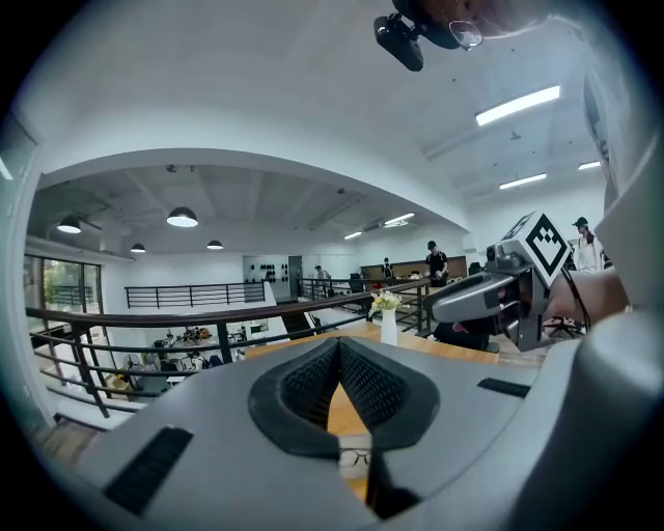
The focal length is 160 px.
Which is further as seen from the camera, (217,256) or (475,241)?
(217,256)

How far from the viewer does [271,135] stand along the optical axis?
1106mm

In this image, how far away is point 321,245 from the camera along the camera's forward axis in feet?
24.351

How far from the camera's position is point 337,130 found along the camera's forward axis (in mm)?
1529

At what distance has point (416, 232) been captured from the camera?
5950 millimetres

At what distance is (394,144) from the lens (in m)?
2.185

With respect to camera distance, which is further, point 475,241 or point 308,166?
point 475,241

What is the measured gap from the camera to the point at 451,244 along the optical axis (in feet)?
16.273

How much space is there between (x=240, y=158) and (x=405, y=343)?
6.018ft

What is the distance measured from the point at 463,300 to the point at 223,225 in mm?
7115

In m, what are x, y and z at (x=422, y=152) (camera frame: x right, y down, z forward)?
(2.006, -2.493, 2.802)

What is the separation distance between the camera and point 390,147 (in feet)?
6.839

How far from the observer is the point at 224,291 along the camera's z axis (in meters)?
5.653

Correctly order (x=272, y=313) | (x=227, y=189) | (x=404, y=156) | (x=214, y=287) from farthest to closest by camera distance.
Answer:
(x=214, y=287), (x=227, y=189), (x=404, y=156), (x=272, y=313)

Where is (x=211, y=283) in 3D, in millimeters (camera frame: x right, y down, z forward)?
(-4925, 805, 5361)

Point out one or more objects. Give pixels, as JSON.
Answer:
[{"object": "glasses", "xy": [355, 456]}]

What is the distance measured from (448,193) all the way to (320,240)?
5.547 metres

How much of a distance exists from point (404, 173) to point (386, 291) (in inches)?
85.49
